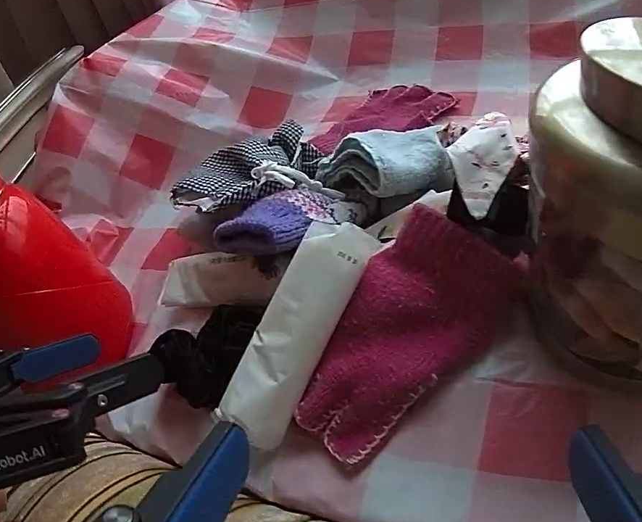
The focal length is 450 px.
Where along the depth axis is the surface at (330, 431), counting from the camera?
Estimated at 0.239 metres.
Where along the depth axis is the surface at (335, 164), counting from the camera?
Estimated at 0.330 metres.
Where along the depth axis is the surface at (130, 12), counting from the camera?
Estimated at 0.594 metres.
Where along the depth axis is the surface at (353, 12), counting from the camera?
Estimated at 0.535 metres.
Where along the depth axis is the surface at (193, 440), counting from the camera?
Estimated at 0.274 metres.
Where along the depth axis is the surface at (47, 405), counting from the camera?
Estimated at 0.140 metres.
